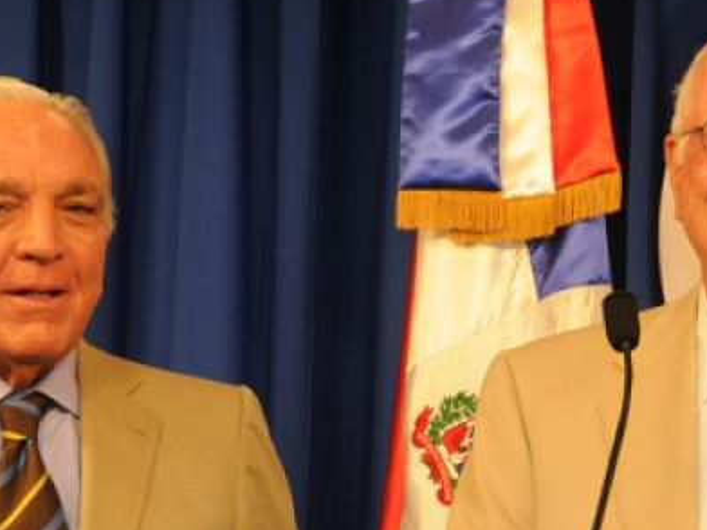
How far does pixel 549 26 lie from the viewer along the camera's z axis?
10.7ft

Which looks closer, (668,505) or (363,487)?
(668,505)

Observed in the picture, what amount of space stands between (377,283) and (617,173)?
674mm

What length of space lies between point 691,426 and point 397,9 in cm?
164

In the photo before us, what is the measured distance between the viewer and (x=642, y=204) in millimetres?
3348

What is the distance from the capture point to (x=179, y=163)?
3.73 metres

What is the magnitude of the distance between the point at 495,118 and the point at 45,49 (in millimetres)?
1180

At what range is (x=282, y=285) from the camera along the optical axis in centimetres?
362

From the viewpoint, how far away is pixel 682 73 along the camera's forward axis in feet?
11.1

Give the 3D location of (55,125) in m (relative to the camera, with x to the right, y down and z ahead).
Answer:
(-0.39, -0.18, 2.47)

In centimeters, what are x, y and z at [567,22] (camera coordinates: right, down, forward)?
(38, -43, 325)

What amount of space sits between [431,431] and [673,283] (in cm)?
49

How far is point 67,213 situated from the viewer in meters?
2.46

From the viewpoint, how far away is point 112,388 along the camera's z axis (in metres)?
2.52

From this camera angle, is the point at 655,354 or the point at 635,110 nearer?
the point at 655,354

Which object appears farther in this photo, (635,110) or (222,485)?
(635,110)

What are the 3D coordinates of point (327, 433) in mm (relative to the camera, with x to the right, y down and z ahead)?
(-51, 333, 3680)

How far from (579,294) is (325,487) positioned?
0.78 metres

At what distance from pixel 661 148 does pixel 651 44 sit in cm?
19

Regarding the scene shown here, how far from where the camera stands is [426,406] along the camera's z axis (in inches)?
128

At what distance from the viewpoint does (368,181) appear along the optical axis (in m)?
3.72
